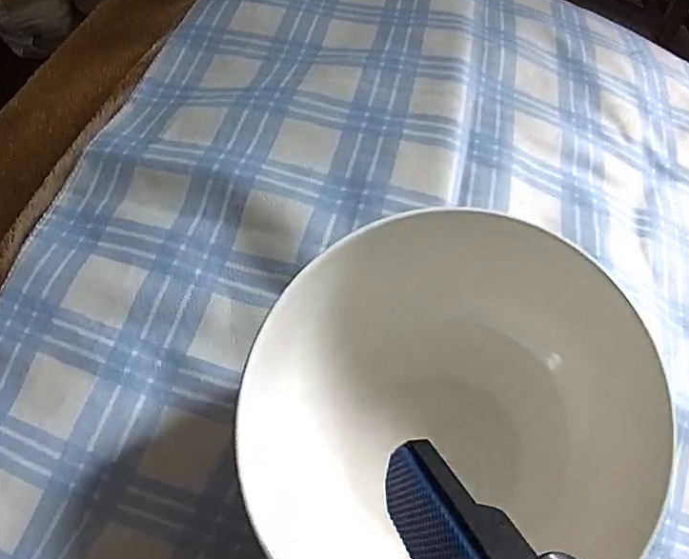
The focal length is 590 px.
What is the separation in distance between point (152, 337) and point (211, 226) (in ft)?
0.186

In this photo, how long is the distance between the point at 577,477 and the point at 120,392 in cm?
17.3

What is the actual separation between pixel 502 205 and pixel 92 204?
0.625 feet

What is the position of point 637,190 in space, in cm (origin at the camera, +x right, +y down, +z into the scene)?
(16.6, -4.7, 29.5)

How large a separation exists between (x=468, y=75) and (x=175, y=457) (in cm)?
24.3

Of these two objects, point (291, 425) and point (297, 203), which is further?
point (297, 203)

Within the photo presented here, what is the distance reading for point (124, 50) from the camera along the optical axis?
35.1 cm

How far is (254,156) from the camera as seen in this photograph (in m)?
0.268

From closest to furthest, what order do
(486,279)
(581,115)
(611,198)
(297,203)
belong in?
1. (486,279)
2. (297,203)
3. (611,198)
4. (581,115)

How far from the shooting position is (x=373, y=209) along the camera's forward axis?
0.835ft

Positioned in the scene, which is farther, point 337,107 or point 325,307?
point 337,107

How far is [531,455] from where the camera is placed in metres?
0.207

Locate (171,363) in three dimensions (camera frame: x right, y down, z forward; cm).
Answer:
(-6.7, 3.3, 22.0)

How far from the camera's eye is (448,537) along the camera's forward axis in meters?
0.090

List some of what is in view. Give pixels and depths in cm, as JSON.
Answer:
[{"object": "white bowl", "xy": [455, 400], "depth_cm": 21.9}, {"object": "checked cloth", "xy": [374, 124], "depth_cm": 28.4}]

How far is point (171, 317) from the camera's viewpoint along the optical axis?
229 millimetres

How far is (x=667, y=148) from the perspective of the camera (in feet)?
1.047

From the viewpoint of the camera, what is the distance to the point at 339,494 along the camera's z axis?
0.647ft
